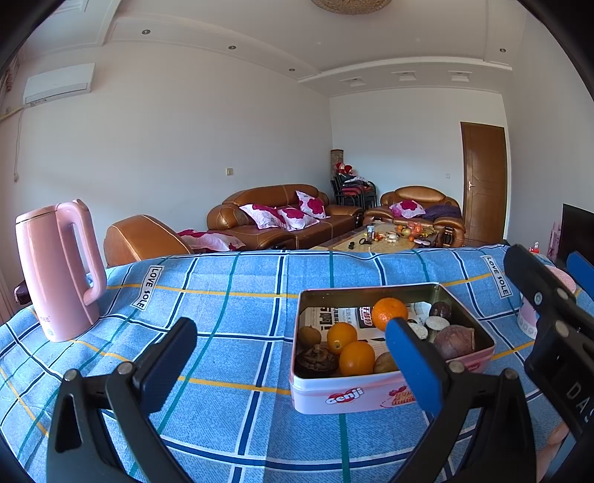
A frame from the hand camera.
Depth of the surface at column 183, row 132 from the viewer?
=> 6.7 ft
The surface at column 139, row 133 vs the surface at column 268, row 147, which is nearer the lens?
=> the surface at column 139, row 133
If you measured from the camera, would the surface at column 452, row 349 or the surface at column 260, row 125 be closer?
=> the surface at column 452, row 349
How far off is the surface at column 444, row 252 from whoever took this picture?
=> 1.1 ft
